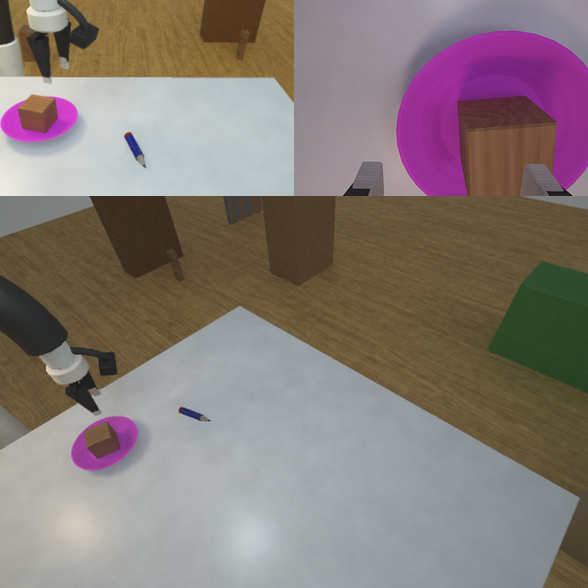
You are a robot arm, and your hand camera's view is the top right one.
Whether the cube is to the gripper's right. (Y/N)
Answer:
Y
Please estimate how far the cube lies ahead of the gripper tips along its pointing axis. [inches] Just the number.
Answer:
1.8
